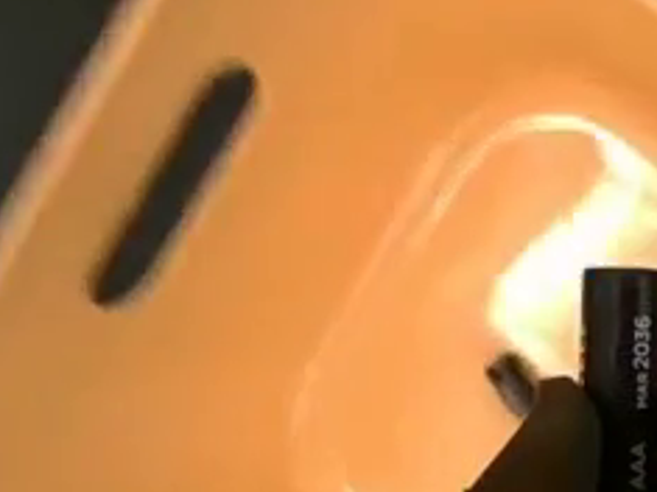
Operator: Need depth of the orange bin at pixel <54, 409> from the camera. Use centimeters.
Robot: Around 27cm.
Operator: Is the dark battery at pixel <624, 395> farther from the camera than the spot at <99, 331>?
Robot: No.
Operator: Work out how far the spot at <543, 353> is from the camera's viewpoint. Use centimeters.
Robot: Around 28cm.
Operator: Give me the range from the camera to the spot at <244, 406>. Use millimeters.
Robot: Around 297mm.
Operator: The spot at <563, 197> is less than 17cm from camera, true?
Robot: No.
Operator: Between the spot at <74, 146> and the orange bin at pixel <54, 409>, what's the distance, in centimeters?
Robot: Around 7cm.
